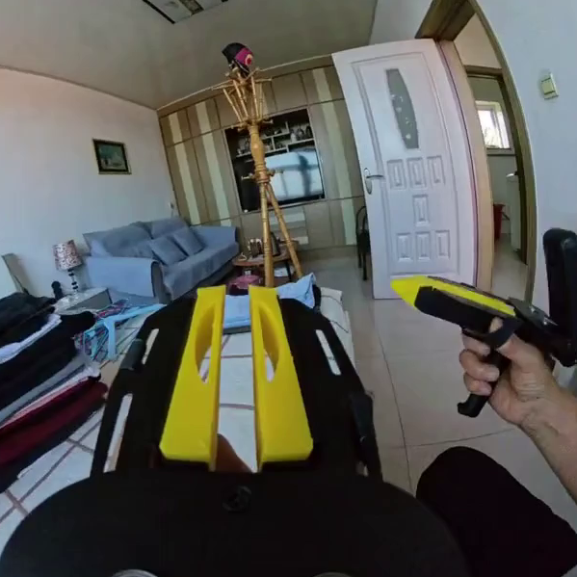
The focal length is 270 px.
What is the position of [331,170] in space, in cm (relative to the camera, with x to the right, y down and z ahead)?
(77.1, -189.6, 422.1)

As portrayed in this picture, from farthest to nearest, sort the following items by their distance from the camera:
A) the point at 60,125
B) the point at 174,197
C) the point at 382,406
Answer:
1. the point at 174,197
2. the point at 60,125
3. the point at 382,406

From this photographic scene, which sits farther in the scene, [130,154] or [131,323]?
[130,154]

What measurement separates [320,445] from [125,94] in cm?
518.3

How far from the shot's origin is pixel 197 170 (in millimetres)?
4502

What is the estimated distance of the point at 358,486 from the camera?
0.168ft

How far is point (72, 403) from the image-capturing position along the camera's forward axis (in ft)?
1.62

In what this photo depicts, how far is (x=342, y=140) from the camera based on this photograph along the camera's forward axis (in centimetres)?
401.3

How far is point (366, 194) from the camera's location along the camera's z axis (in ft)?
8.03

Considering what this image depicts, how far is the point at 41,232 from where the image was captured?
2.02m

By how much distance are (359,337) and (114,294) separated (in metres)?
2.46

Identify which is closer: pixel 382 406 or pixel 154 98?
pixel 382 406

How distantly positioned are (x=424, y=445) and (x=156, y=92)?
5.51m

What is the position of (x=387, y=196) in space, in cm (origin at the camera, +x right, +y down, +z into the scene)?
(96.2, -84.3, 243.1)

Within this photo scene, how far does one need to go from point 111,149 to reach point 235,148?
84.41 inches

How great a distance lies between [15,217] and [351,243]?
4700 mm

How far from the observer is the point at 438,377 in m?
1.55

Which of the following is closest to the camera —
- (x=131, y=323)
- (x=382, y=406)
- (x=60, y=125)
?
(x=131, y=323)

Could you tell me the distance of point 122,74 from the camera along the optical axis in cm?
263.6

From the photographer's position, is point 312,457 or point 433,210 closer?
point 312,457

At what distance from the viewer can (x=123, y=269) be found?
2338mm

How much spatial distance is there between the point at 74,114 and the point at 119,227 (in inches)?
71.14

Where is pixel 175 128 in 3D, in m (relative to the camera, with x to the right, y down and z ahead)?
(-1.975, -3.072, 4.265)
